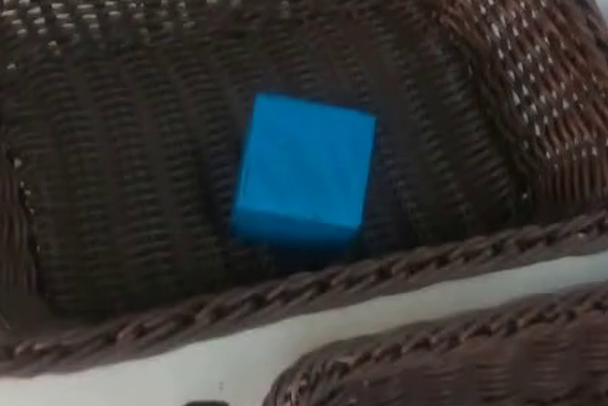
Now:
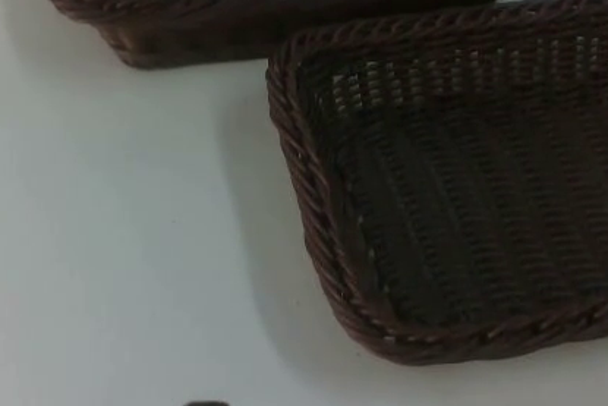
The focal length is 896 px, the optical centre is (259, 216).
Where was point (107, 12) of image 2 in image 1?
[21, 360]
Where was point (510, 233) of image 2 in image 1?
out of view
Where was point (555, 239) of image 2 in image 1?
out of view
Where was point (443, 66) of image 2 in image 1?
[498, 370]
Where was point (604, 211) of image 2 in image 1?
out of view
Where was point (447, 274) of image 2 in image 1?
out of view
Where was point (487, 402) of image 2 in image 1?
out of view
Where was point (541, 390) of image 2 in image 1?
out of view
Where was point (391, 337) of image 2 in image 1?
out of view
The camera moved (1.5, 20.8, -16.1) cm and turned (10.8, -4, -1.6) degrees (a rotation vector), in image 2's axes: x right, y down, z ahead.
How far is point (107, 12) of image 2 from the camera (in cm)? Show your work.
Same point in image 1: (21, 360)
Lens distortion: small
Without the rotation = (21, 360) rotated by (-10.8, 4, 1.6) degrees = (71, 531)
Shift in y = 531 - 12 = 519 px
Pixels from centre = 531 - 216 = 315 px
Depth = (focal length × move down - pixels from centre × move ahead) / shift = (896 × 20.8 - 315 × (-16.1)) / 519 = (18636.8 - (-5071.5)) / 519 = 23708.3 / 519 = 45.7 cm
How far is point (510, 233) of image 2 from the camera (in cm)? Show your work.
Same point in image 1: out of view, so can't triangulate
Depth ≈ 45.9 cm
